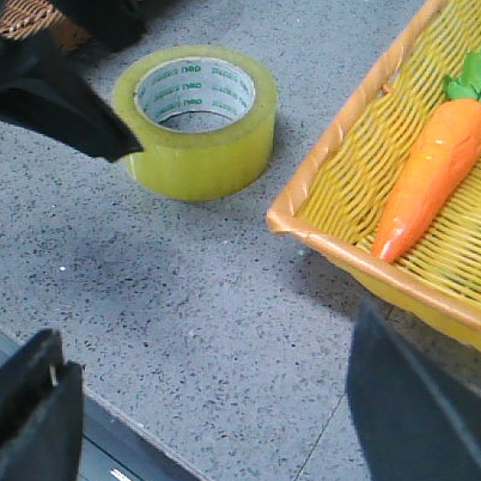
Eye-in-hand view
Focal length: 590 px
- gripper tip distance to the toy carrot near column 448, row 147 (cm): 29.4
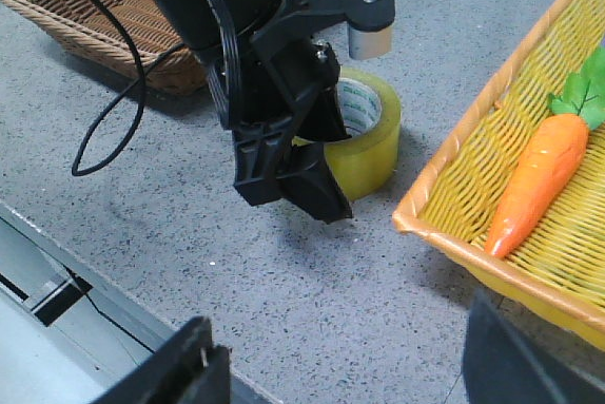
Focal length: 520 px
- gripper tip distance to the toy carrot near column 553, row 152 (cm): 29.8
